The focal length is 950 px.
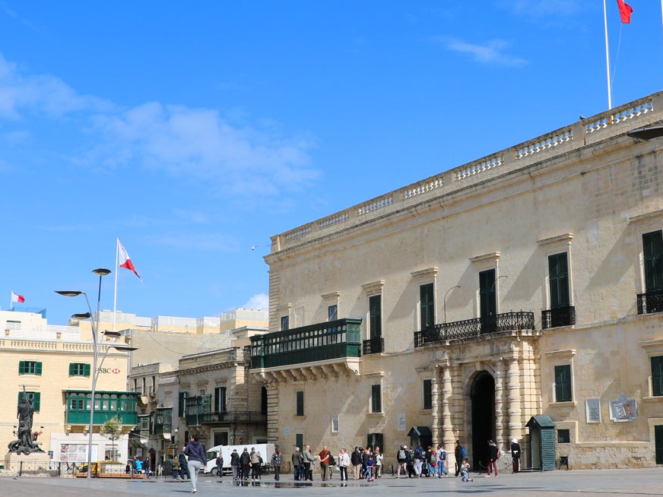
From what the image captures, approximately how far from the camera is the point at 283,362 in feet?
158

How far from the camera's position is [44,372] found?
215 ft

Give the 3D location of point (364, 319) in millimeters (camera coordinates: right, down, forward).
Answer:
(1541, 3274, 43854)

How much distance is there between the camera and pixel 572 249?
1321 inches

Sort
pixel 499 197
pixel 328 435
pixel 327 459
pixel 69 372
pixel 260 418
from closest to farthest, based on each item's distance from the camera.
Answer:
1. pixel 327 459
2. pixel 499 197
3. pixel 328 435
4. pixel 260 418
5. pixel 69 372

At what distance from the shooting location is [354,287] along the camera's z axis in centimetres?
4484

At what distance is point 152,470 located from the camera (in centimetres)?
5006

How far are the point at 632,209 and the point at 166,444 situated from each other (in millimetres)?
43036

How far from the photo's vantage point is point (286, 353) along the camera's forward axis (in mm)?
48006

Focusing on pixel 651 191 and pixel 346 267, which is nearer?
pixel 651 191

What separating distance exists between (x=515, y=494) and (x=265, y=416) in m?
37.2

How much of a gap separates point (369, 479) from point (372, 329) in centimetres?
1300

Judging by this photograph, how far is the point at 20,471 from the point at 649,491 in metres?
39.7

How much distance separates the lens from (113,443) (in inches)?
2406

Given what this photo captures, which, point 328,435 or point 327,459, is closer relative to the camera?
point 327,459

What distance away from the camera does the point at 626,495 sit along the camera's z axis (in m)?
18.1

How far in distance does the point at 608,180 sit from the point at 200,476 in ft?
74.2

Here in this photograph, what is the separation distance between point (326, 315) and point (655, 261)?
1970cm

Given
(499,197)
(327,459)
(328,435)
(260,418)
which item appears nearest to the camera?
(327,459)

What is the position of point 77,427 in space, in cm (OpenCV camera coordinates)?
(-1724, 1222, 6629)

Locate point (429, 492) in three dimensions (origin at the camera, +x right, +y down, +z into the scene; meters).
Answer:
(2.36, 5.83, 22.72)

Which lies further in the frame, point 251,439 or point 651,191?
point 251,439

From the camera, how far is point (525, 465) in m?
33.3
